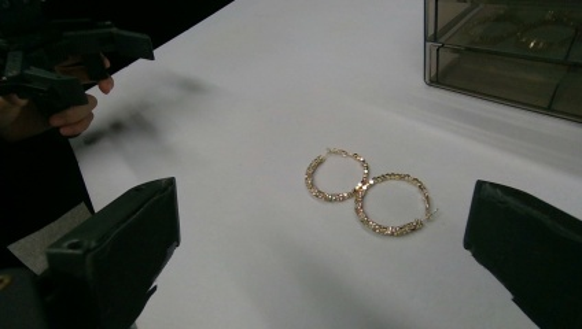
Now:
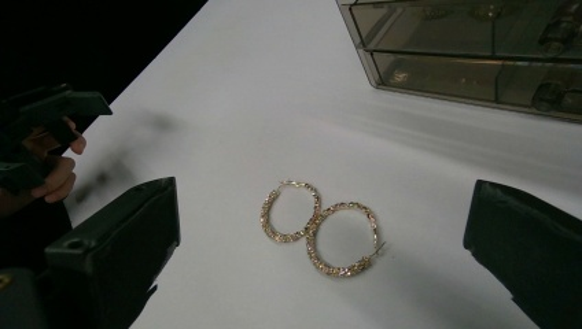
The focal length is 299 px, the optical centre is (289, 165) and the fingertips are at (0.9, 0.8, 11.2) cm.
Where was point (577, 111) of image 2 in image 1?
out of view
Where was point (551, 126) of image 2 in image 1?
out of view
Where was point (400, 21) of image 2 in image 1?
[477, 17]
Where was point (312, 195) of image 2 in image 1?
[360, 164]
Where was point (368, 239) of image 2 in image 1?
[418, 206]
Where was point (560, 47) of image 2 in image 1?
out of view
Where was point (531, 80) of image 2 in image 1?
out of view
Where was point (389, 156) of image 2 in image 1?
[440, 141]
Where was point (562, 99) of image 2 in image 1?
out of view
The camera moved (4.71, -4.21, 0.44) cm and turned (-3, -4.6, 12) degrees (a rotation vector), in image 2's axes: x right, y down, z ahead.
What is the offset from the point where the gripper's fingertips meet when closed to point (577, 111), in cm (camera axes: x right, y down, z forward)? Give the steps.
Same point in image 1: out of view, so can't triangulate
Depth ≈ 13.4 cm
Right of the camera = (x - centre x) · depth / focal length = (577 - 289) · 13.4 / 299 = 12.9 cm
Down from the camera = (y - centre y) · depth / focal length = (111 - 165) · 13.4 / 299 = -2.4 cm
Offset = (right, down, depth) - fingertips = (12.9, -2.4, 13.4) - (0.9, 0.8, 11.2) = (12.0, -3.2, 2.2) cm
Between the fingers? no
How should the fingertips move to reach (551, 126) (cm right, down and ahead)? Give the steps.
Same point in image 1: out of view, so can't triangulate
Depth ≈ 14.2 cm
Right of the camera ≈ 12.6 cm
Down from the camera ≈ -1.9 cm
Offset = (right, down, depth) - fingertips = (12.6, -1.9, 14.2) - (0.9, 0.8, 11.2) = (11.7, -2.7, 3.0) cm
Between the fingers? no
